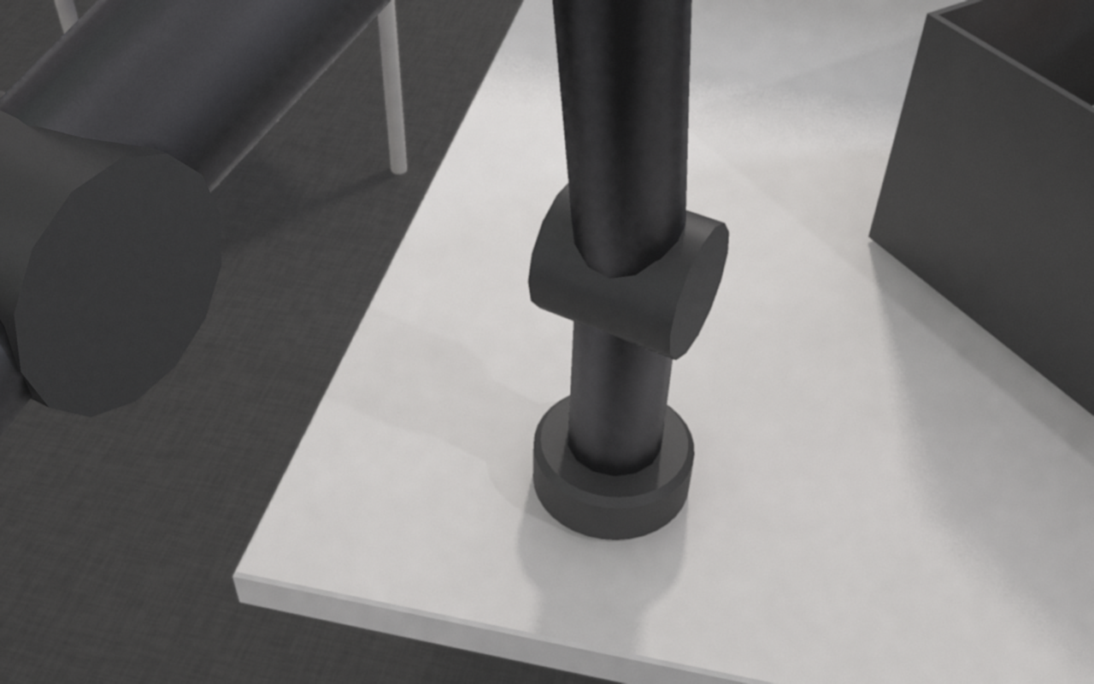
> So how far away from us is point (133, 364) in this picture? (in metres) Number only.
0.295
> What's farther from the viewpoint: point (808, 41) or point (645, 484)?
point (808, 41)
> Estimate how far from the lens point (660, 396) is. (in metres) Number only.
0.589
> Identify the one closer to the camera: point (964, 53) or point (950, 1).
point (964, 53)
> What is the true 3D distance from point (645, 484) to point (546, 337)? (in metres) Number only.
0.160
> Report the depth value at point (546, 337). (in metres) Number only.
0.745
